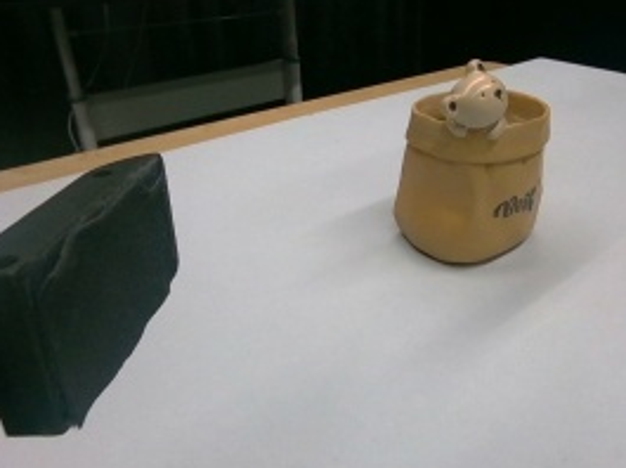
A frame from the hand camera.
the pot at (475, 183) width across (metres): 0.077
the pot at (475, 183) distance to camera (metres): 0.260
